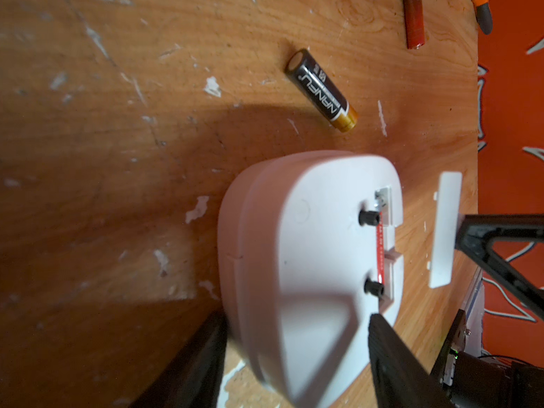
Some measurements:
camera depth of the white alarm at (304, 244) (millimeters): 77
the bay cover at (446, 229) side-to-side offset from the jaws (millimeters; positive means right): +84
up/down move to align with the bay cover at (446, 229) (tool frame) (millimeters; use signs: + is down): -10
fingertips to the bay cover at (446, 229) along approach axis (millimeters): 48
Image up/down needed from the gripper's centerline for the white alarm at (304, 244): up
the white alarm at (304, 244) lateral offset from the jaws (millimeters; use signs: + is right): +2
